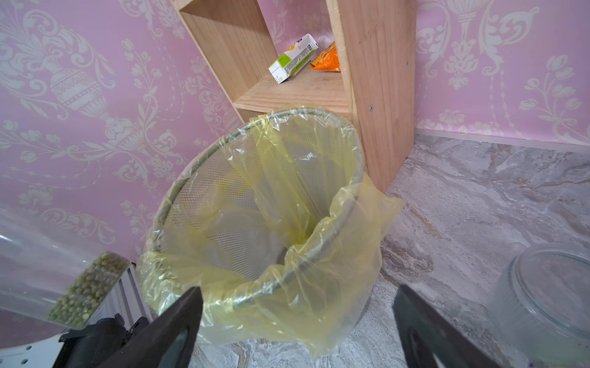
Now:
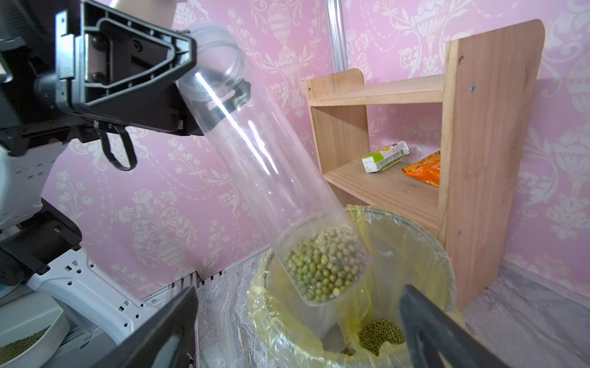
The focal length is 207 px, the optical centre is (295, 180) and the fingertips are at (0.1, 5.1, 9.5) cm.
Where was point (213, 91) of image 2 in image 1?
out of view
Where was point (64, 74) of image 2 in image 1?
out of view
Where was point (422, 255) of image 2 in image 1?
[333, 140]
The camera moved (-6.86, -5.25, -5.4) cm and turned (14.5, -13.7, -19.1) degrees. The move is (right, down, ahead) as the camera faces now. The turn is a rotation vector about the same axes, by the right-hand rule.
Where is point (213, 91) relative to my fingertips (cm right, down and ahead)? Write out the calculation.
Same point in image 1: out of view, so can't triangulate
Depth ≈ 13.4 cm
Right of the camera ≈ -5.3 cm
Down from the camera ≈ -5.4 cm
Offset = (right, down, depth) − fingertips = (-5.3, -5.4, 13.4) − (0.1, 5.1, 9.5) = (-5.4, -10.5, 3.9) cm
Between the fingers? no
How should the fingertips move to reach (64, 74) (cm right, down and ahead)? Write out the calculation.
Same point in image 1: out of view, so can't triangulate
Depth ≈ 12.4 cm
Right of the camera ≈ -13.9 cm
Down from the camera ≈ -6.0 cm
Offset = (right, down, depth) − fingertips = (-13.9, -6.0, 12.4) − (0.1, 5.1, 9.5) = (-14.0, -11.1, 2.9) cm
Between the fingers? no
